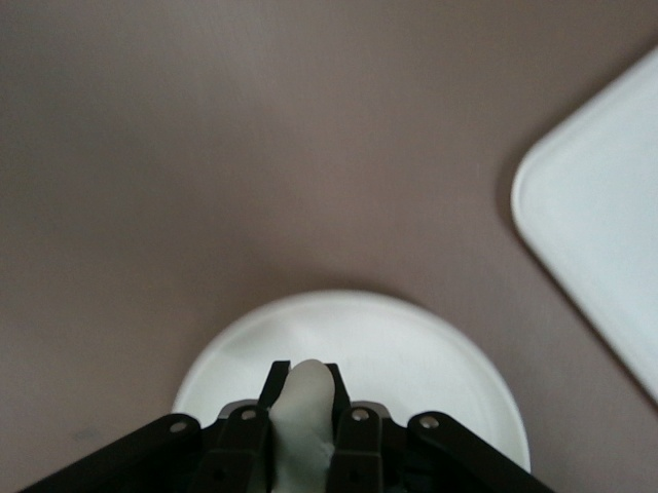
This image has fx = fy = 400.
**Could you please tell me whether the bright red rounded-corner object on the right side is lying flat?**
The rounded-corner object on the right side is actually white rather than bright red, and it appears to be lying flat.

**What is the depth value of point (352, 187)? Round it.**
Approx. 22 centimetres

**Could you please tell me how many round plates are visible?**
Just one

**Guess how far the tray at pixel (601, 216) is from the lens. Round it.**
Approx. 21 centimetres

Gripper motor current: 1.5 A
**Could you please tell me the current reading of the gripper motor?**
1.5 A

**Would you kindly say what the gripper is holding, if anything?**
The gripper appears to be holding a pale, elongated object with a rounded end.

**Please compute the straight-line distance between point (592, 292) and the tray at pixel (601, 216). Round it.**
Approx. 4 centimetres

